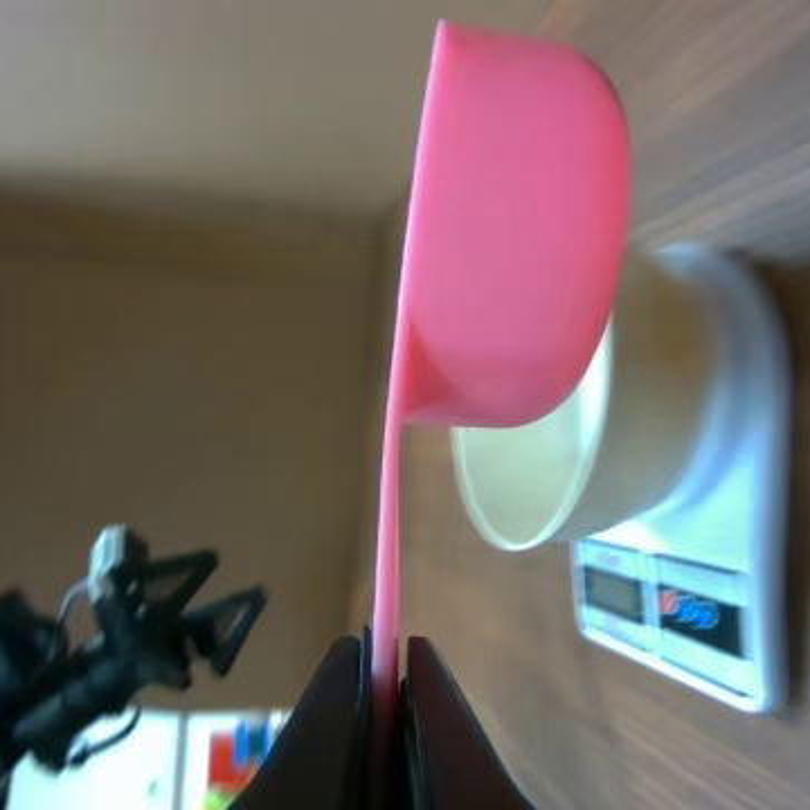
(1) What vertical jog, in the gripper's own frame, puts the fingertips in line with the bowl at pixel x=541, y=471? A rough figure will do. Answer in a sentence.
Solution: For the arm to point straight at the bowl at pixel x=541, y=471, its up/down shift in the gripper's own frame is 5 in down.
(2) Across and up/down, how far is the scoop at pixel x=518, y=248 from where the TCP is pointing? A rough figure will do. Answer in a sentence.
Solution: Centering the claw on the scoop at pixel x=518, y=248 means moving it 1 in right and 2 in up.
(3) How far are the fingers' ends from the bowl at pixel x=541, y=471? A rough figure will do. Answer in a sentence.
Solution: The separation between the fingertips and the bowl at pixel x=541, y=471 measures 13 in.
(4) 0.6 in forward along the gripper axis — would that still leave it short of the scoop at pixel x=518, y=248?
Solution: Yep.
